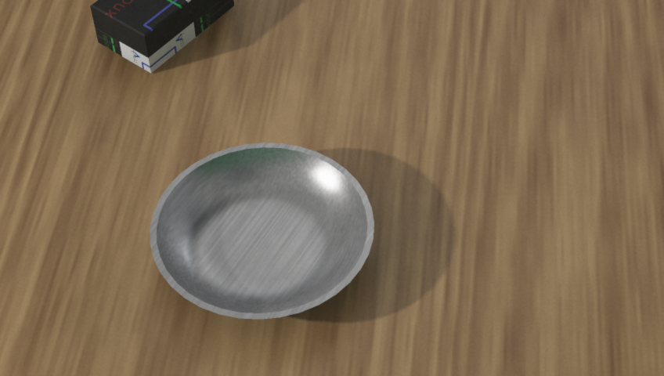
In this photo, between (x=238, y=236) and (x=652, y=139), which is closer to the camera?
(x=238, y=236)

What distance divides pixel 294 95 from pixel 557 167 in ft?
0.453

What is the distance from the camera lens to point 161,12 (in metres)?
0.617

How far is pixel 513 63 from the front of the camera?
2.060 feet

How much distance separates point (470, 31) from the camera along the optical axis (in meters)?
0.644

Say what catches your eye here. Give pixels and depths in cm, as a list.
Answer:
- bowl (261,230): 55.4 cm

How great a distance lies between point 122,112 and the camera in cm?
61.0

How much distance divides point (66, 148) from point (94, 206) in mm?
41

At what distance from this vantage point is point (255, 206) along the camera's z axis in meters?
0.563

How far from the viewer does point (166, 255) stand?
0.533 m

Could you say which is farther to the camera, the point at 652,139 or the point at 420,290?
the point at 652,139

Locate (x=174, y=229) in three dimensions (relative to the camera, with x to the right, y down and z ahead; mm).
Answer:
(-72, 19, 546)

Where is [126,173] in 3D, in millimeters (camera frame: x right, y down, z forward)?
(-100, -7, 583)

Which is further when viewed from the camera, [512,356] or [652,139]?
[652,139]

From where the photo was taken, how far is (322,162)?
563 millimetres

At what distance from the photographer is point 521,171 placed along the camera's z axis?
0.580m

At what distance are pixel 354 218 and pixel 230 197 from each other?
6.1 centimetres

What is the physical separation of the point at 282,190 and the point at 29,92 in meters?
0.151
